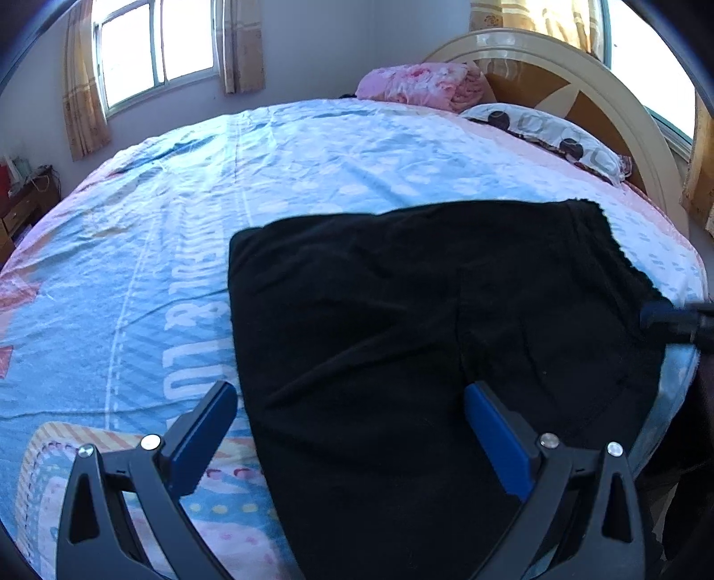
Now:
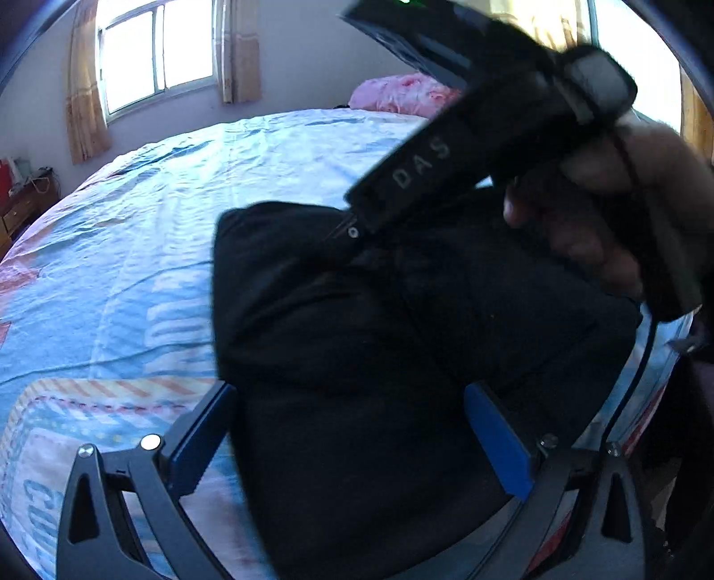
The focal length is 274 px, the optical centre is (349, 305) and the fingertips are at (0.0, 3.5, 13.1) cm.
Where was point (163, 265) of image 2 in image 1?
[172, 294]
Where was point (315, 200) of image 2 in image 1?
[338, 210]
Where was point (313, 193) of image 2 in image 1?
[334, 202]
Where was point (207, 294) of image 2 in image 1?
[226, 335]
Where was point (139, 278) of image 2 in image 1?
[147, 309]
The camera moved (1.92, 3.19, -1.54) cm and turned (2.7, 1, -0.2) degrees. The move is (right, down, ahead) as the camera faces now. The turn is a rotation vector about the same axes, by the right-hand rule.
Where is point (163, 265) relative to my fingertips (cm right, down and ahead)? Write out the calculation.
In image 1: (172, 294)
Lens distortion: too large to triangulate
Depth by eye ≈ 18.7 cm
Right of the camera ≈ -15.4 cm
Down from the camera ≈ -3.3 cm
Offset = (right, down, depth) − fingertips = (-15.4, -3.3, 18.7) − (0.0, 3.5, 13.1) = (-15.4, -6.8, 5.6) cm
Would closing now pinch that exact spot? no
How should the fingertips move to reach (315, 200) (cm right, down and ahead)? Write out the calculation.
In image 1: (338, 210)
Lens distortion: too large to triangulate
Depth by eye ≈ 26.7 cm
Right of the camera ≈ -3.5 cm
Down from the camera ≈ -10.8 cm
Offset = (right, down, depth) − fingertips = (-3.5, -10.8, 26.7) − (0.0, 3.5, 13.1) = (-3.5, -14.3, 13.6) cm
Would closing now pinch that exact spot? no
